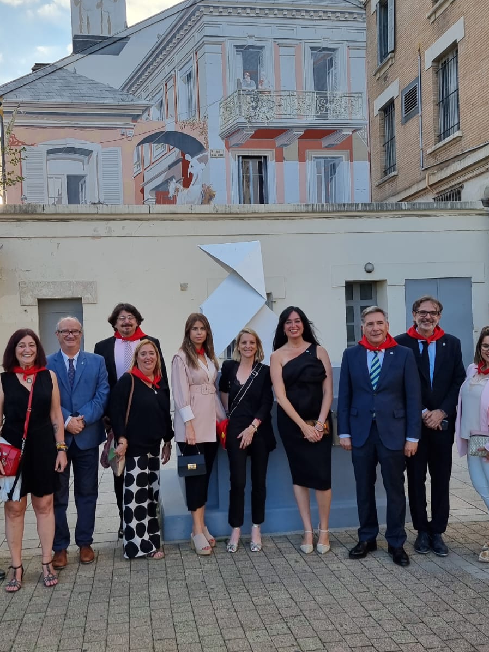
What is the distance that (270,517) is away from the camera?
5.18 metres

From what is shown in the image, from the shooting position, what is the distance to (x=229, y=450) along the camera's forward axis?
476cm

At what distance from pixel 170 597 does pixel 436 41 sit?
16.3m

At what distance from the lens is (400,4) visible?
18222 mm

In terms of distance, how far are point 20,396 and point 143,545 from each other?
4.91 feet

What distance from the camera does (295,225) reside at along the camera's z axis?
12.4m

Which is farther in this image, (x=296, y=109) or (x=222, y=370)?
(x=296, y=109)

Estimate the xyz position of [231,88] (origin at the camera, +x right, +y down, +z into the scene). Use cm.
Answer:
(-40, -716, 1886)

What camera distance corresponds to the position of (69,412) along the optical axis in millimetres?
4656

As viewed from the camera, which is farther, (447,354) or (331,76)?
(331,76)

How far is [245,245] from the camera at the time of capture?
7.96 metres

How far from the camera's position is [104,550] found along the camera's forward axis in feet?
16.1

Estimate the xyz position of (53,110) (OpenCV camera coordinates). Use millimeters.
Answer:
(-5871, -6625, 19005)

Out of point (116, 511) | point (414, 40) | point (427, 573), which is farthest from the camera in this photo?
point (414, 40)

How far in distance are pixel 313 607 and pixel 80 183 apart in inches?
692

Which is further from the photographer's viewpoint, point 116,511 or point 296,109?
point 296,109

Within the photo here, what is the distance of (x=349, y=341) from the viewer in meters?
13.1

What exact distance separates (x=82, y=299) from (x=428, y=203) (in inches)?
289

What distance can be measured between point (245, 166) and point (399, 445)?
16.1 meters

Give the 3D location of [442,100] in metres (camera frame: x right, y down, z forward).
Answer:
(5.17, -5.89, 16.57)

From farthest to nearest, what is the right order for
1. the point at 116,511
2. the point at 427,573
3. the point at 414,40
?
1. the point at 414,40
2. the point at 116,511
3. the point at 427,573

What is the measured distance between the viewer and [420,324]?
470 centimetres

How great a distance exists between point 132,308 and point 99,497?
2635 mm
